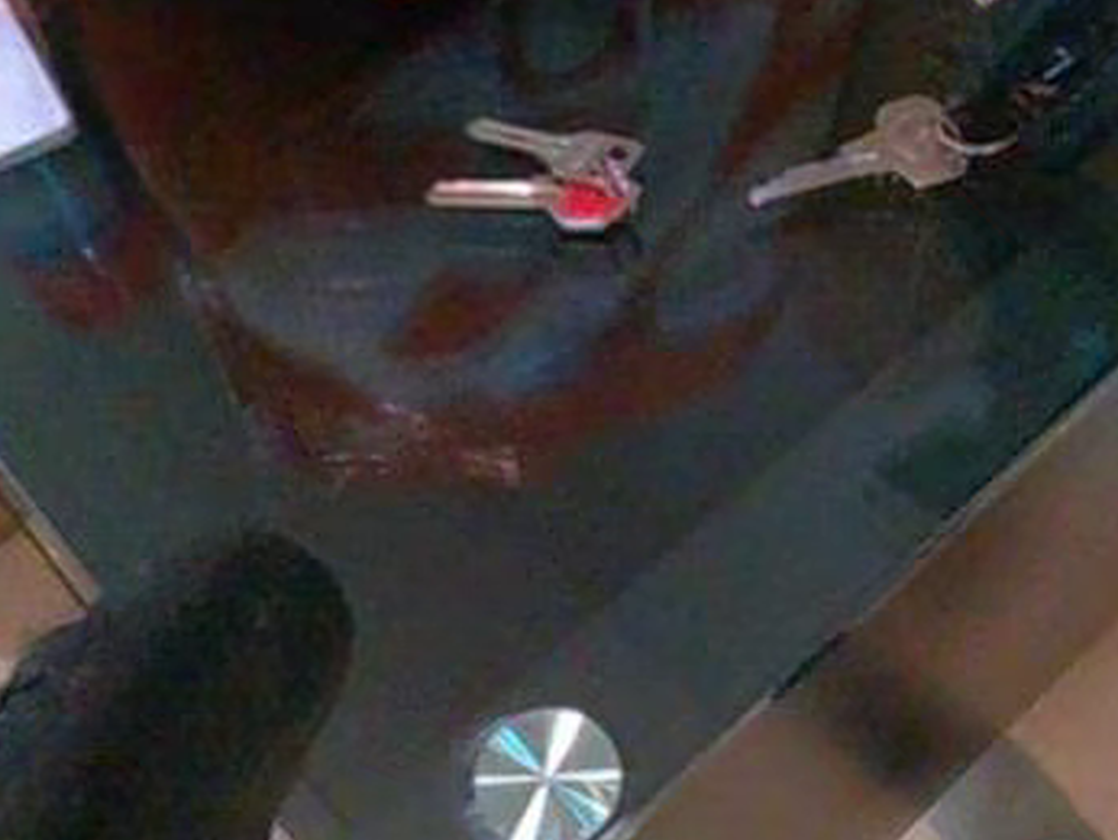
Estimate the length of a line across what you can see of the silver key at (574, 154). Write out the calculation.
Actual size ≈ 3.8 cm
Edge pixels: (484, 143), (638, 162)
Apparent size = √((638 − 484)² + (162 − 143)²) = 155 px
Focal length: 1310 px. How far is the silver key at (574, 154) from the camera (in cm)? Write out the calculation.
Depth = focal length × actual size ÷ apparent size = 1310 × 3.8 ÷ 155 = 32.1 cm
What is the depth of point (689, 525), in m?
0.269
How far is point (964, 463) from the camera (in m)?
0.271
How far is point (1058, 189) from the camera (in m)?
0.297
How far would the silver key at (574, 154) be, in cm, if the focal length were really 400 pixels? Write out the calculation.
Depth = focal length × actual size ÷ apparent size = 400 × 3.8 ÷ 155 = 9.8 cm
